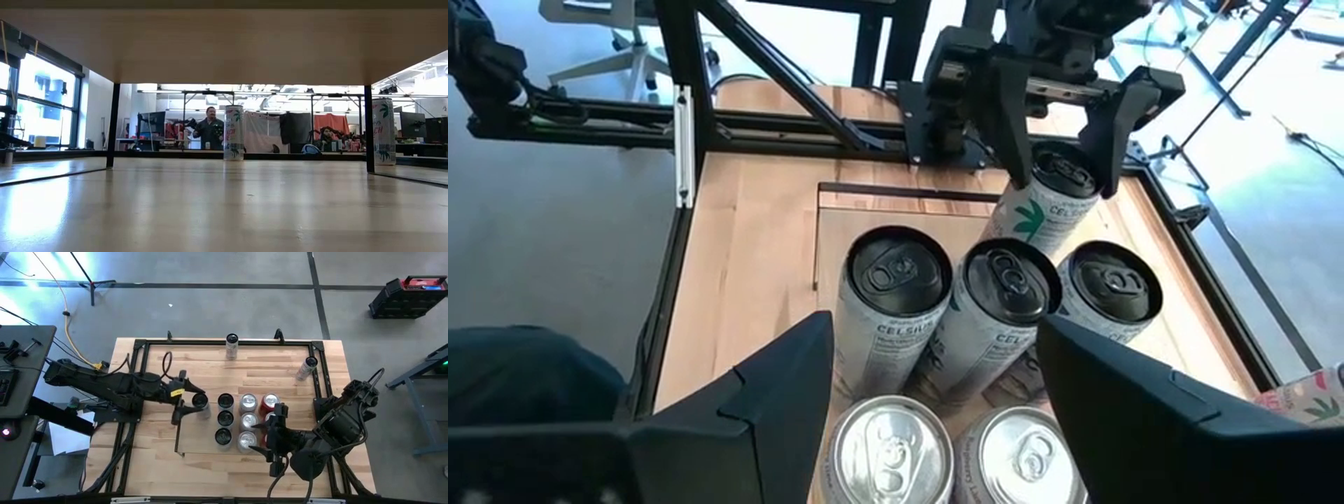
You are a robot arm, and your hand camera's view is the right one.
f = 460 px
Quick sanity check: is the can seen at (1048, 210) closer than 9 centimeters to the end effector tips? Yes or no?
No
